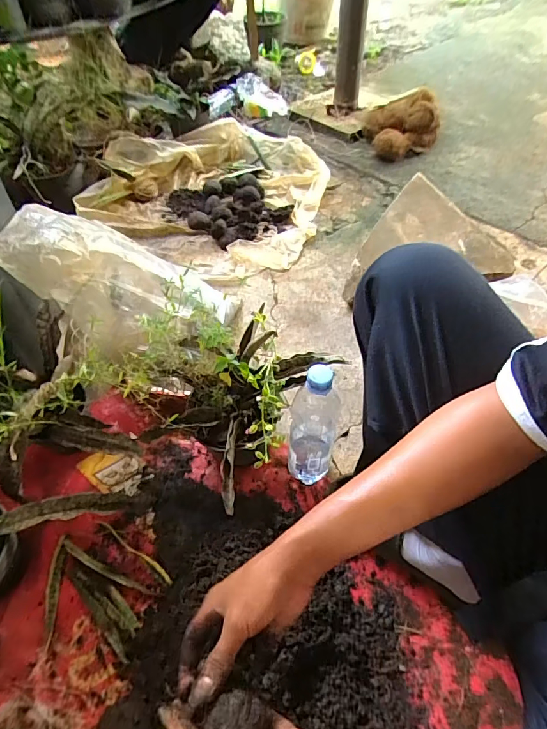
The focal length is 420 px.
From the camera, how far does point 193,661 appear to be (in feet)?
1.192

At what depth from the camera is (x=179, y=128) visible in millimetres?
1325

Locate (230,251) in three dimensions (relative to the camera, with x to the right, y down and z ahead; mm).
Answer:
(-105, -275, 1020)

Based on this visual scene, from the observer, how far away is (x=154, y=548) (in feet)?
1.986

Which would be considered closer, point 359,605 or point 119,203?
point 359,605

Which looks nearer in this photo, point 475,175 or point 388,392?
point 388,392

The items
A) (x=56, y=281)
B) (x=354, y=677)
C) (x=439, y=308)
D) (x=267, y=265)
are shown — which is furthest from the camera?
(x=267, y=265)

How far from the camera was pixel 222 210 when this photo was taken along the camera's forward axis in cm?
109.9

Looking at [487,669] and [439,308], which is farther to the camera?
[487,669]

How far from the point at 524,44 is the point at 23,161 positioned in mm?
2215

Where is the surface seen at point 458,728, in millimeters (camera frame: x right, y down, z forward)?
(215, 422, 485)

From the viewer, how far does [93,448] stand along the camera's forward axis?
62.8 cm

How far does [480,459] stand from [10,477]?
0.609m

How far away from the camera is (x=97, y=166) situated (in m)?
1.124

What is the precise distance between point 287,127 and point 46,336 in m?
1.228

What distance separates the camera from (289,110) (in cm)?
151.6

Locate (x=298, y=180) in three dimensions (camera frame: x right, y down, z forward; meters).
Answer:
(0.075, -0.549, 1.249)

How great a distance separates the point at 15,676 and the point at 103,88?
4.404ft

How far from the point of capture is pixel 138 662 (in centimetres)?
52.5

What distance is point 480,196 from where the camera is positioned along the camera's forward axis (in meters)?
1.153

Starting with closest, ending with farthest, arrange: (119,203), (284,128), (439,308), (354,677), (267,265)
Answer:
(439,308)
(354,677)
(267,265)
(119,203)
(284,128)

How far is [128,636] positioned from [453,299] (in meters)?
0.574

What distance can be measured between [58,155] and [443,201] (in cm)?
102.2
